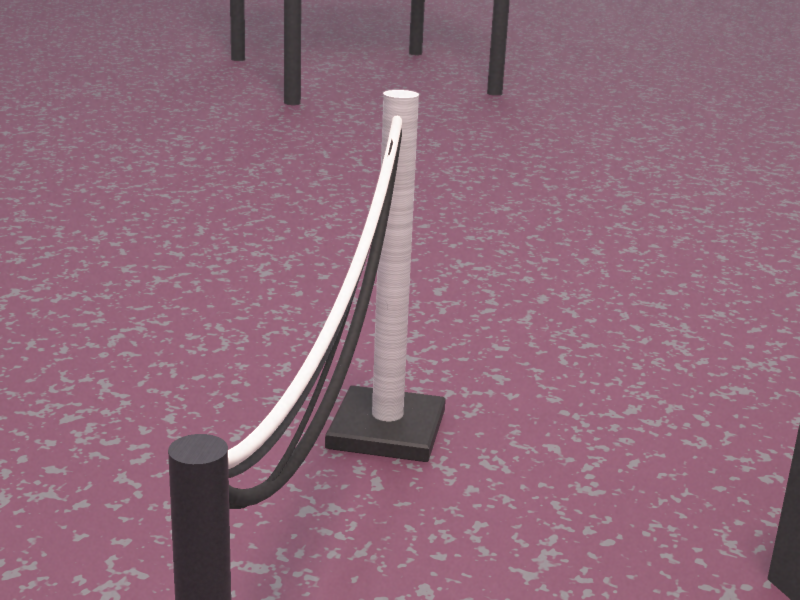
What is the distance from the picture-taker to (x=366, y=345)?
3.337 ft

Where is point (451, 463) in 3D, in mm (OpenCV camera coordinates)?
(39, 123, 834)

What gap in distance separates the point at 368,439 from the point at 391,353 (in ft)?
0.219

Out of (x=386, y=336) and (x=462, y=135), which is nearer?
(x=386, y=336)

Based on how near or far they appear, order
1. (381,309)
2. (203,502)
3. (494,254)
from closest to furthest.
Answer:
(203,502)
(381,309)
(494,254)

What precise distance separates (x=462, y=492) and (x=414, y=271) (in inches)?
16.90

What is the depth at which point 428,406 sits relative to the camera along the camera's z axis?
34.77 inches

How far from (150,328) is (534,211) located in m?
0.560

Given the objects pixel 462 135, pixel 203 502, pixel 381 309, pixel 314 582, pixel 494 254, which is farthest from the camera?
pixel 462 135

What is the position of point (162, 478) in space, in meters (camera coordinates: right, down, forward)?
(-0.171, 0.128, 0.799)

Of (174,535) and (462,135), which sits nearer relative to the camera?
(174,535)

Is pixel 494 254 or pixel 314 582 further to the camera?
pixel 494 254

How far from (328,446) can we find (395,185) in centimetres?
20.7

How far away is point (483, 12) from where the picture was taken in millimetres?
2912

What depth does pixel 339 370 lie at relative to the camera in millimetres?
665

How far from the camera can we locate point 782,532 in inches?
27.56

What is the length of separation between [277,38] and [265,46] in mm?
101

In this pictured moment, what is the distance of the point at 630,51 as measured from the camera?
247.1cm

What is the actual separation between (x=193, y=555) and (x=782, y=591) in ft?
1.430

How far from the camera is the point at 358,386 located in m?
0.910

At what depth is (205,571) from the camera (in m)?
0.430

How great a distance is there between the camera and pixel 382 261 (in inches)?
31.91

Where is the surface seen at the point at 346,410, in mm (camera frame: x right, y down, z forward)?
(-42, 87, 872)
